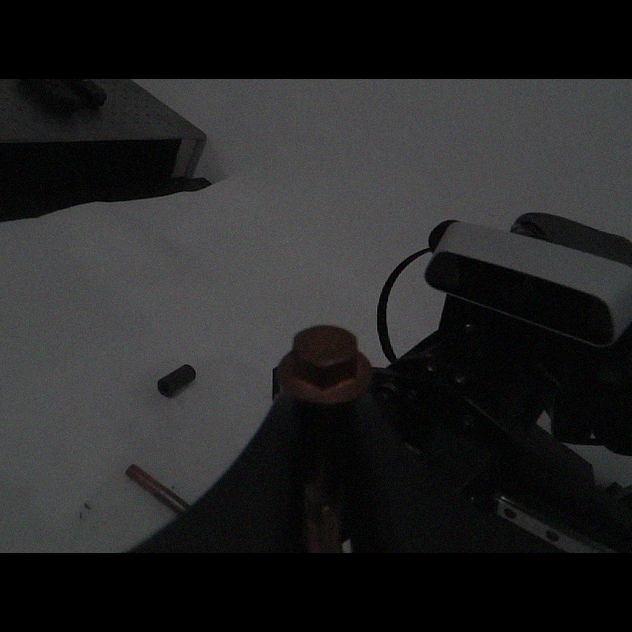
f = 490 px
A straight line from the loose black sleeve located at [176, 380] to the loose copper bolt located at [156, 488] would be 104 millimetres long.
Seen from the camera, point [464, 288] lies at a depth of 189 millimetres.
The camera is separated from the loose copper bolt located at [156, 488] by 357 millimetres.
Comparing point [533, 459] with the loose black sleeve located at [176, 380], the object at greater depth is the loose black sleeve located at [176, 380].
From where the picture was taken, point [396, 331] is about 745 millimetres away.
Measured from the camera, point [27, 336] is 414 millimetres away.
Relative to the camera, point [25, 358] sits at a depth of 396 millimetres.
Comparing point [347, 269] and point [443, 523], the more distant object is point [347, 269].
